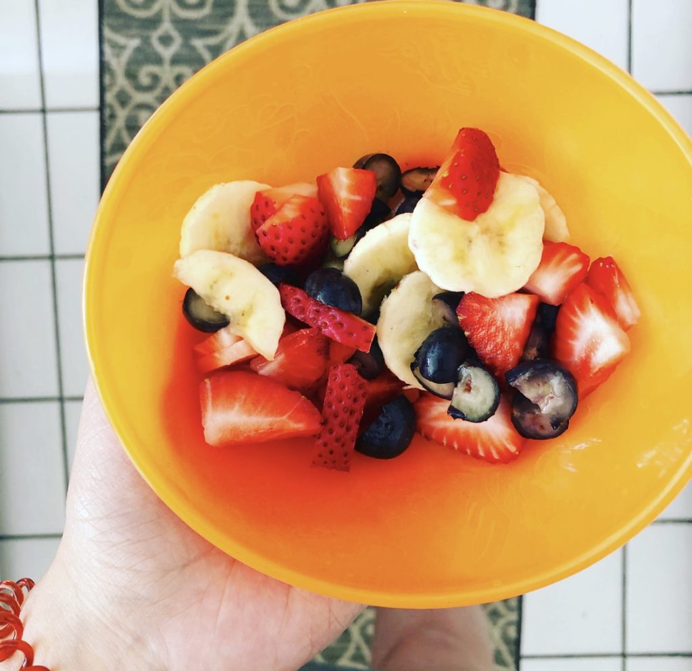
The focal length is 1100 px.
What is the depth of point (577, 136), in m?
0.265
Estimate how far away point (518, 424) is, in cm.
25.4
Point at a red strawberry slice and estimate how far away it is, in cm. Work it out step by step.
Position in the image: (253, 409)
Edges: (201, 403), (321, 419)
Size in pixels = √((321 − 201)² + (419 − 403)²) = 121 px
True size ≈ 2.8 cm
Depth = focal length × true size / size in pixels = 1100 × 2.8 / 121 = 25.5 cm
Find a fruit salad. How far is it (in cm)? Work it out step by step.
Position in the image: (396, 308)
Edges: (184, 304), (638, 315)
Size in pixels = √((638 − 184)² + (315 − 304)²) = 454 px
True size ≈ 10.5 cm
Depth = focal length × true size / size in pixels = 1100 × 10.5 / 454 = 25.4 cm
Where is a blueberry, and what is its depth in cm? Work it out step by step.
Position in the image: (542, 399)
Edges: (538, 359), (546, 438)
Size in pixels = √((546 − 538)² + (438 − 359)²) = 79 px
True size ≈ 1.8 cm
Depth = focal length × true size / size in pixels = 1100 × 1.8 / 79 = 25.1 cm
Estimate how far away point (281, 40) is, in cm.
25.6
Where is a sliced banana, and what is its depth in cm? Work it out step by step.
Position in the image: (482, 241)
Edges: (416, 259), (544, 225)
Size in pixels = √((544 − 416)² + (259 − 225)²) = 132 px
True size ≈ 3.0 cm
Depth = focal length × true size / size in pixels = 1100 × 3.0 / 132 = 25.0 cm
